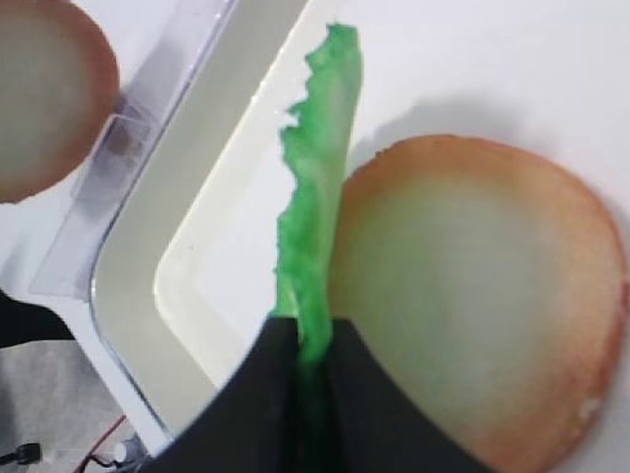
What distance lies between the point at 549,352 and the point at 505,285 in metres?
0.019

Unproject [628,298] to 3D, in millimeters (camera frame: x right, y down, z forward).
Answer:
(74, 15, 151)

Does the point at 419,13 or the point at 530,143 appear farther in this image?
the point at 419,13

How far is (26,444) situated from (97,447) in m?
0.258

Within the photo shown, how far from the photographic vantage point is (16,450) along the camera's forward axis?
149.4cm

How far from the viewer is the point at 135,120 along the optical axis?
27.4 cm

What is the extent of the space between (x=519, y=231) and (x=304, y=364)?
0.083m

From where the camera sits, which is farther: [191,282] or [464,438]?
[191,282]

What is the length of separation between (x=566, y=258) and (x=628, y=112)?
1.75 inches

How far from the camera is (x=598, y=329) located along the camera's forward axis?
151 mm

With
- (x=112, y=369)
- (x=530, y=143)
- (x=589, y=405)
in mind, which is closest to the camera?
(x=589, y=405)

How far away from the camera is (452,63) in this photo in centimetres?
19.7

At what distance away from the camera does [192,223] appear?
0.836ft

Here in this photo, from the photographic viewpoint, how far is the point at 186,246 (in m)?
0.255

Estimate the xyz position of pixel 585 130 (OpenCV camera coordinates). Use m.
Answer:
(0.074, -0.029, 0.173)

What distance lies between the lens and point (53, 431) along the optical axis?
147.0cm

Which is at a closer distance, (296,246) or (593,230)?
(296,246)

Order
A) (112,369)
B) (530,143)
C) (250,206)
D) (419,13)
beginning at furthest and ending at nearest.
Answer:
(112,369), (250,206), (419,13), (530,143)

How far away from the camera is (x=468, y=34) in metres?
0.195

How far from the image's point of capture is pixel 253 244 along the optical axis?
0.236m

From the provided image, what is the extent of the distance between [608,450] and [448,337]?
0.155ft

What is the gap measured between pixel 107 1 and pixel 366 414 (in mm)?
284

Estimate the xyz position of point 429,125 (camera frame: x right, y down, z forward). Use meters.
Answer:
(0.036, -0.035, 0.199)
